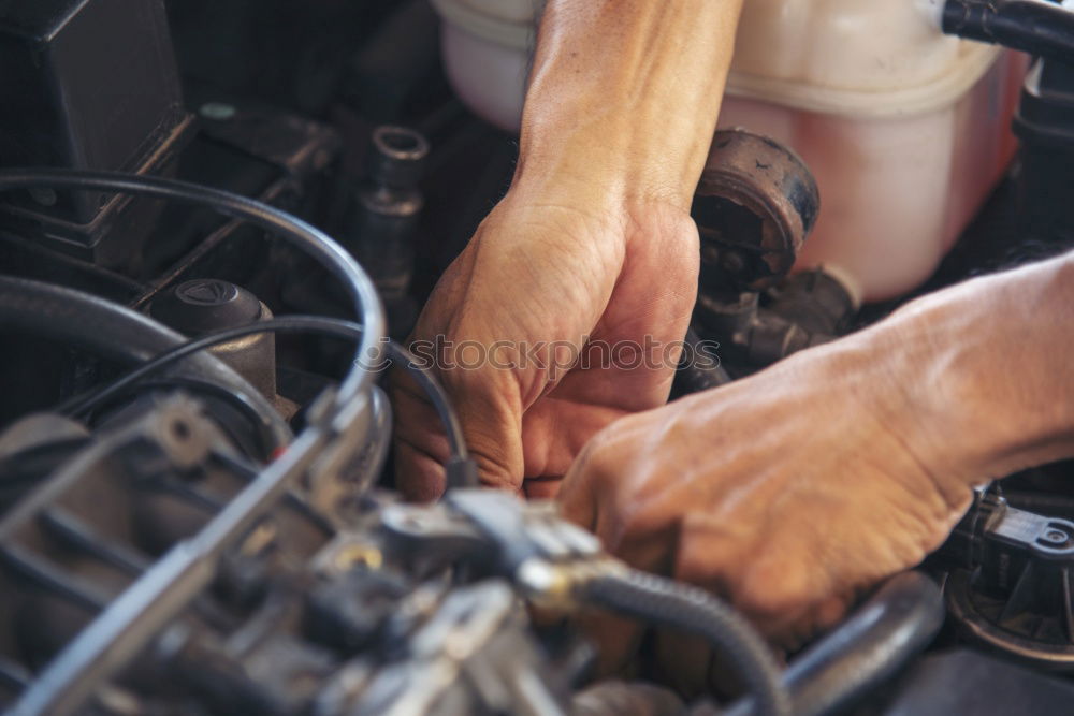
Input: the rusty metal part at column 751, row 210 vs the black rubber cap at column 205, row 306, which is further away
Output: The rusty metal part.
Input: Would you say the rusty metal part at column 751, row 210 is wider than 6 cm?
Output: Nope
